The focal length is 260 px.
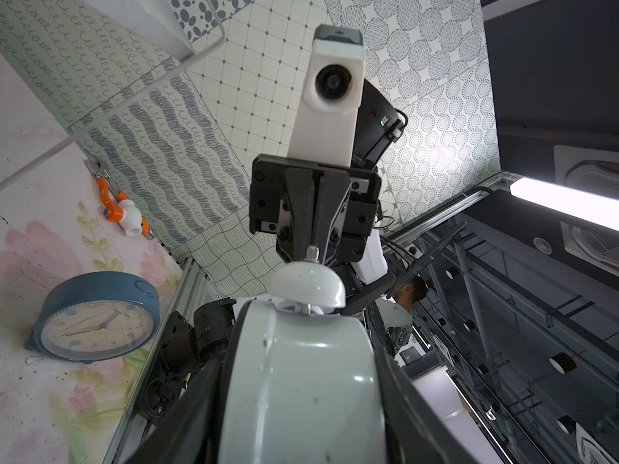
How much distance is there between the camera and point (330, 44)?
14.3cm

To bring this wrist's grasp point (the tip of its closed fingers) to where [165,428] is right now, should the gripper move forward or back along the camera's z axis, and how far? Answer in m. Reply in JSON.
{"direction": "back", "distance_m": 0.032}

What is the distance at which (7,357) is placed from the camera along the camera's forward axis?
26.6 cm

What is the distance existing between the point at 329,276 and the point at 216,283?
0.76 metres

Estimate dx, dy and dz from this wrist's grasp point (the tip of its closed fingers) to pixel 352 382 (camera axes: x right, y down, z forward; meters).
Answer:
(0.018, -0.003, -0.011)

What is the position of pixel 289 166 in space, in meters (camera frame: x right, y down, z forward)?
(-0.015, -0.044, 0.184)

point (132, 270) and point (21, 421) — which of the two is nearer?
point (21, 421)

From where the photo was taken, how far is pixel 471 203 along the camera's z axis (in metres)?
0.84

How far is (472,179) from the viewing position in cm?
83.0

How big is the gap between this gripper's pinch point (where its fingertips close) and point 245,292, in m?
0.77

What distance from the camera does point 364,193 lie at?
20.9 centimetres

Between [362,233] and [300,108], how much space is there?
0.10 m

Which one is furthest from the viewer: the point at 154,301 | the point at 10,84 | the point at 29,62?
the point at 29,62

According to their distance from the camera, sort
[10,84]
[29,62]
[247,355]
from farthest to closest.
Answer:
[29,62] > [10,84] > [247,355]

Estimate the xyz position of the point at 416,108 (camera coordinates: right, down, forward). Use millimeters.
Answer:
(282, -308, 696)

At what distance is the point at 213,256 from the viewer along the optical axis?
75.7cm

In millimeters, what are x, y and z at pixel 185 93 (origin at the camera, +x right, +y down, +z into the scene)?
(-287, -299, 579)

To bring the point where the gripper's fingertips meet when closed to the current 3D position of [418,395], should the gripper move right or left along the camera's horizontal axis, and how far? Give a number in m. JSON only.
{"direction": "right", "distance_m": 0.035}

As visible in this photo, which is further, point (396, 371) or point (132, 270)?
point (132, 270)

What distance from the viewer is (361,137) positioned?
25.2 cm

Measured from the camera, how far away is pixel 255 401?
7.8 centimetres

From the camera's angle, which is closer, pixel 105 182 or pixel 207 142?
pixel 105 182

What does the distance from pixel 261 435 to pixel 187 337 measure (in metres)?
0.45

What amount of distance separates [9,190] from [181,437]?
0.49 m

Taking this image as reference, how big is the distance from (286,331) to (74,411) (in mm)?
383

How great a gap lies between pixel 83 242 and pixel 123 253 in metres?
0.08

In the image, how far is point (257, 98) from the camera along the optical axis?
60.9 centimetres
